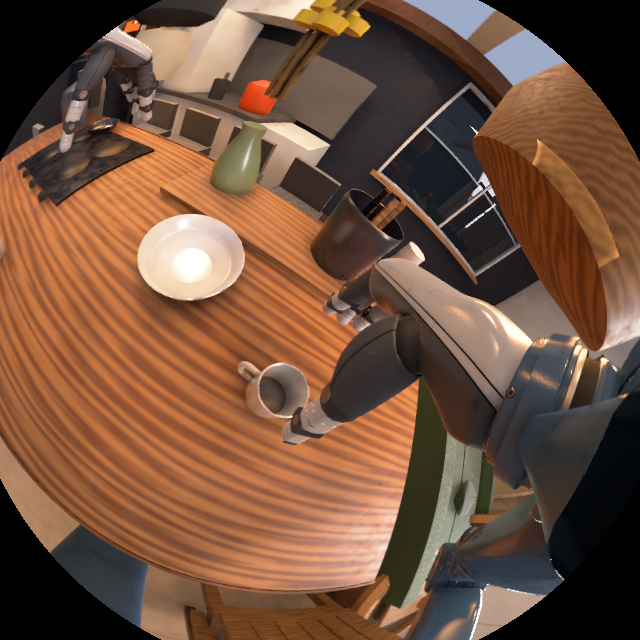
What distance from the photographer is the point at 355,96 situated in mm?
1175

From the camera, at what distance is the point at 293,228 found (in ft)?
2.06

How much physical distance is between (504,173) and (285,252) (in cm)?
54.7

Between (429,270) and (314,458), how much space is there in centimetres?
288.6

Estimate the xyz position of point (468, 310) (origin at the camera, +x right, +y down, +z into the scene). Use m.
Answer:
(0.061, -0.004, 0.074)

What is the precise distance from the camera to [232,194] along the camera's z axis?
55.2 cm

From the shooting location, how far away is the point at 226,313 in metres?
0.42

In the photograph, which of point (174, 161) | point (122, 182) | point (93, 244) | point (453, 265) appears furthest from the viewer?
point (453, 265)

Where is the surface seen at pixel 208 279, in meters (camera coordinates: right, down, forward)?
(-0.243, -0.088, 0.421)

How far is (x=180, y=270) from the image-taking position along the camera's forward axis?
1.290 ft

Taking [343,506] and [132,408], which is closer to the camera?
[132,408]

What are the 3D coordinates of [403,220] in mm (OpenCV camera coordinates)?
(999, -1191, 2255)

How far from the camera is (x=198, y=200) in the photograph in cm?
47.4

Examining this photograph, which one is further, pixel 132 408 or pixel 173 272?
pixel 173 272

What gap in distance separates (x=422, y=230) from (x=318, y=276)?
230.4 cm

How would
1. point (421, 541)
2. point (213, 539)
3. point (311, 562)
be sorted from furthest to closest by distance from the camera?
1. point (421, 541)
2. point (311, 562)
3. point (213, 539)

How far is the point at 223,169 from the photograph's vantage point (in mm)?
477

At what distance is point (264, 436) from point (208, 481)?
0.14 meters

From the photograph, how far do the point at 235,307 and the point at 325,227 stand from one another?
321 millimetres

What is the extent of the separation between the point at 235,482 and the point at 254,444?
0.09m

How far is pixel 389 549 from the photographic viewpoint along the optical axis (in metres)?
0.71

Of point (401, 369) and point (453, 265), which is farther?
point (453, 265)

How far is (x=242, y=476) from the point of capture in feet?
0.98
